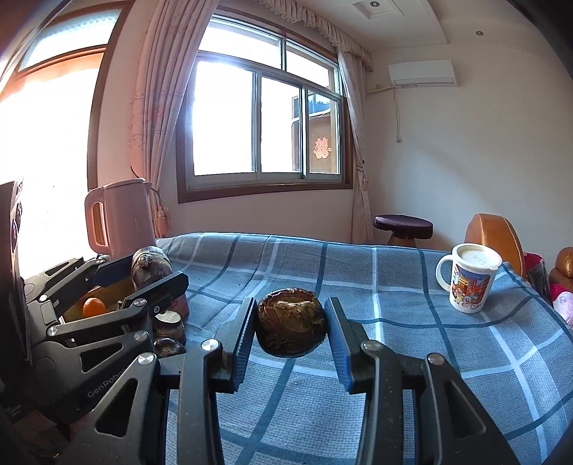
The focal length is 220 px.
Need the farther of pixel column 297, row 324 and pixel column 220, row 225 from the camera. pixel column 220, row 225
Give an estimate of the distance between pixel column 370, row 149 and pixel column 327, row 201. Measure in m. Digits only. 0.98
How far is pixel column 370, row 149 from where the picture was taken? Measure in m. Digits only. 2.33
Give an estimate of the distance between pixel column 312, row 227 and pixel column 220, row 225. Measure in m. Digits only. 0.91
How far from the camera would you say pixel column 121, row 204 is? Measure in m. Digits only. 0.39
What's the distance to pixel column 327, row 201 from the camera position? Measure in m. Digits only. 2.08
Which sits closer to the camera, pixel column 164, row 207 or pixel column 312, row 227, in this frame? pixel column 164, row 207
